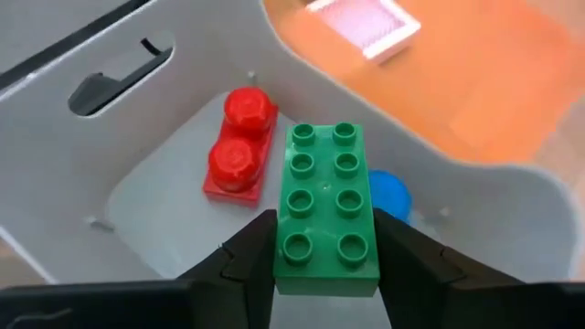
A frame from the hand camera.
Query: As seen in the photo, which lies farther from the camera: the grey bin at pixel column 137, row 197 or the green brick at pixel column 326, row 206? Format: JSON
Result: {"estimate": "grey bin"}
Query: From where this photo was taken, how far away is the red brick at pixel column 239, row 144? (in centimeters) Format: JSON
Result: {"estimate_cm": 15.0}
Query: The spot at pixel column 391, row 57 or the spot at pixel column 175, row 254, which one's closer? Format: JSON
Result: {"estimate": "spot at pixel column 175, row 254"}
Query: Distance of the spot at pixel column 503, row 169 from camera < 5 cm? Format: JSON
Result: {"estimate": false}
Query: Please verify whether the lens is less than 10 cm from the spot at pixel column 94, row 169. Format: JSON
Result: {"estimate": false}
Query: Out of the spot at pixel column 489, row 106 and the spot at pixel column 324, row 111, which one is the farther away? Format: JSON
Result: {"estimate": "spot at pixel column 489, row 106"}
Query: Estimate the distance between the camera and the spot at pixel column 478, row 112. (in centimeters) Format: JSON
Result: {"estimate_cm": 21.7}
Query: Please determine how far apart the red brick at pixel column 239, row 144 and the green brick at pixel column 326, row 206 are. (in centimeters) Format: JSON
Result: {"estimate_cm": 7.1}
